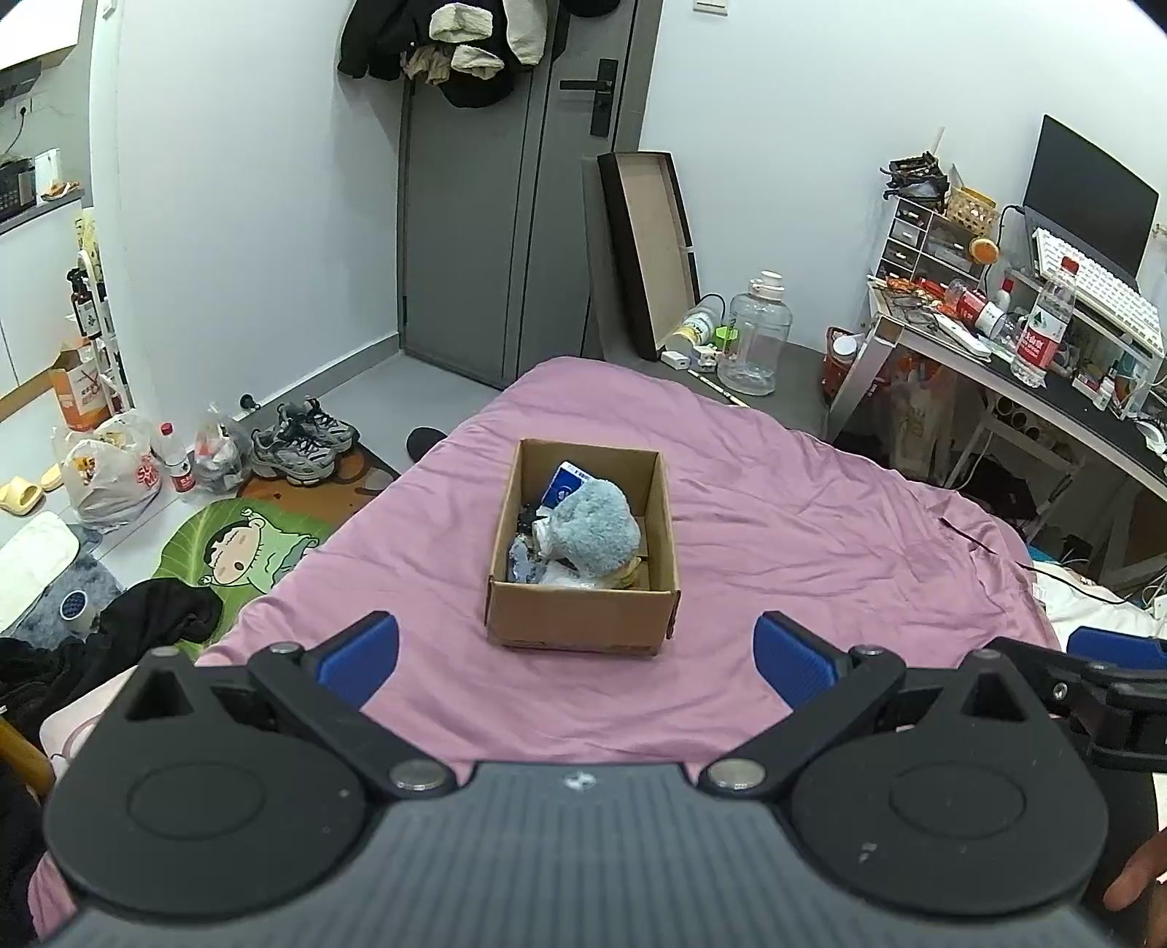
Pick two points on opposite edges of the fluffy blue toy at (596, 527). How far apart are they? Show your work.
Real span ~ 7.8 cm
Opposite edges: (551, 548), (630, 513)
Span in pixels = sqrt((630 - 551)**2 + (548 - 513)**2) = 86 px
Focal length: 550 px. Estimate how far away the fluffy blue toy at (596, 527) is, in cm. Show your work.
Depth = focal length * real span / span in pixels = 550 * 7.8 / 86 = 49.9 cm
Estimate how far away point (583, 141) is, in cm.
117.1
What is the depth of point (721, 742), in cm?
39.9
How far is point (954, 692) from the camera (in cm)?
7.0
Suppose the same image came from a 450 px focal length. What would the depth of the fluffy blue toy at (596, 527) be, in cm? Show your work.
Depth = focal length * real span / span in pixels = 450 * 7.8 / 86 = 40.8 cm
